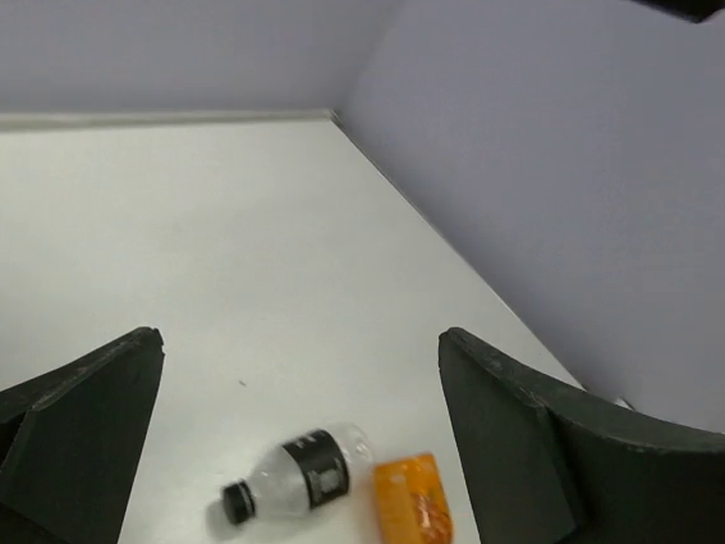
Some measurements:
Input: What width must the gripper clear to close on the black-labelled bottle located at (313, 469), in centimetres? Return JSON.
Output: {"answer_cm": 5.7}
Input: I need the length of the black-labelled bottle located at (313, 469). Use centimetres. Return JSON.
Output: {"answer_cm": 13.6}
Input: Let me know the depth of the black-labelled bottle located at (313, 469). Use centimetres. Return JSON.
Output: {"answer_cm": 41.4}
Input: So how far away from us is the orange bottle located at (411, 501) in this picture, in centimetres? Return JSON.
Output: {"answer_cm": 44.0}
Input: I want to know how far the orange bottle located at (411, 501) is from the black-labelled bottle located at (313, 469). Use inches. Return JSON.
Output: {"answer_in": 3.8}
